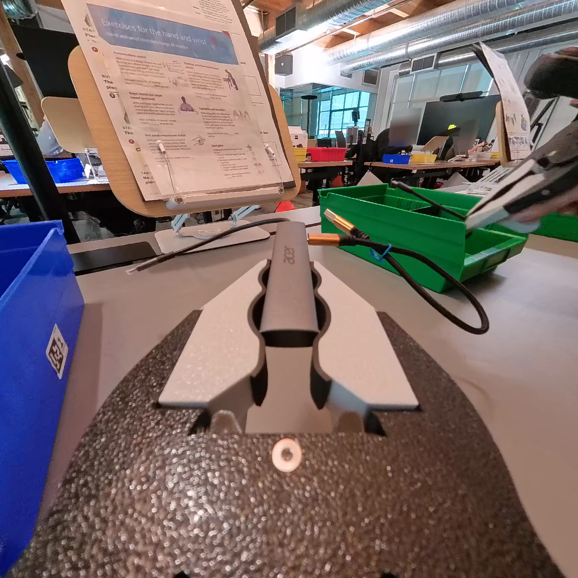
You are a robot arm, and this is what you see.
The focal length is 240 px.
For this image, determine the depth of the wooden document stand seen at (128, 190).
About 34.3 centimeters
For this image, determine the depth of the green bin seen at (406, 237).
About 35.2 centimeters
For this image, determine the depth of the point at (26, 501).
About 12.7 centimeters
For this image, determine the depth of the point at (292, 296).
About 10.0 centimeters
